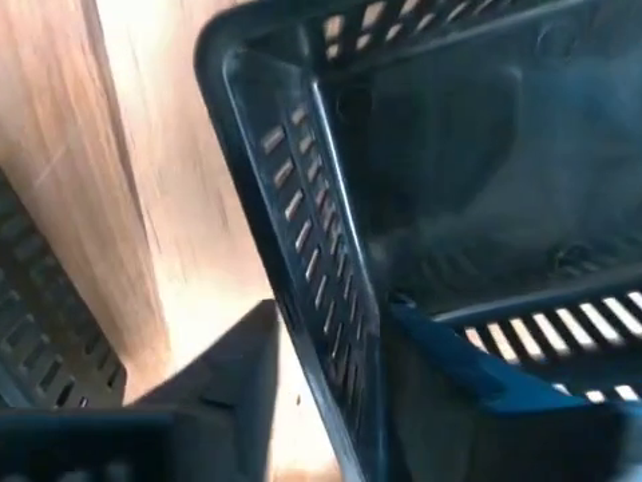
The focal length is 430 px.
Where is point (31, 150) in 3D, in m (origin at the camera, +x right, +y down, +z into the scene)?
(-0.089, -0.028, 0.127)

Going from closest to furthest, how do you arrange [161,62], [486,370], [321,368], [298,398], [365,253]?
[486,370], [321,368], [161,62], [365,253], [298,398]

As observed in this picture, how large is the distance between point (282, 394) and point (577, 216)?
0.12m

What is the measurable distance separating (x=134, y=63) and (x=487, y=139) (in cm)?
10.1

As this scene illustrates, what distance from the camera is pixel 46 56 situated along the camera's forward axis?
0.380 ft

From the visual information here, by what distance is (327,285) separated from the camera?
10.2cm

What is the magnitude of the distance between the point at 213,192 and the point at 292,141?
52 mm

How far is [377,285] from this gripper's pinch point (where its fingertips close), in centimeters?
3.7

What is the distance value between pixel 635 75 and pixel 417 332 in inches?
3.74

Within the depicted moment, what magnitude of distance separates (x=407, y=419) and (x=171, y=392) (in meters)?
0.05

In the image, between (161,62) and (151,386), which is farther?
(151,386)

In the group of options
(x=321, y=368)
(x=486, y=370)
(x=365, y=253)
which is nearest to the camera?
(x=486, y=370)

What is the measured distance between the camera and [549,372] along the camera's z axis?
130mm

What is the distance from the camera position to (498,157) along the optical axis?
4.96 inches

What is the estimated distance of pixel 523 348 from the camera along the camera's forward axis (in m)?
0.14

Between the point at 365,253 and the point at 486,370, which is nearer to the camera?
the point at 486,370

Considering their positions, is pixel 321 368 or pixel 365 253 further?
pixel 365 253

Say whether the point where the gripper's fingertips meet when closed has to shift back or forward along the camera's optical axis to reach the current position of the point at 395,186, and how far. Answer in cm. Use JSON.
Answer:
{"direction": "forward", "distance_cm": 2.0}

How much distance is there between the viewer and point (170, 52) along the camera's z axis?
11.7 centimetres

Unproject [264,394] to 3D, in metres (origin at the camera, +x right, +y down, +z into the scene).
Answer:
(-0.010, 0.027, 0.075)

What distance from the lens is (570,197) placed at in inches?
5.16

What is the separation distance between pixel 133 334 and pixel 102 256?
0.105ft

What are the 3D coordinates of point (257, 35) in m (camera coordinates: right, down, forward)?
(-0.010, -0.032, 0.066)

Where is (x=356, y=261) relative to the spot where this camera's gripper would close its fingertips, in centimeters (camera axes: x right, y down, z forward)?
(0.8, -1.3, 2.4)

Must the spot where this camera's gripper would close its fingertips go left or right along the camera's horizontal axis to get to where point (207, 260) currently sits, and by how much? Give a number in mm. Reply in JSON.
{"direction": "left", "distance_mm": 41}

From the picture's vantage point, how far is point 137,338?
0.16m

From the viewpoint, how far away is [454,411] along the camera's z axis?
0.227ft
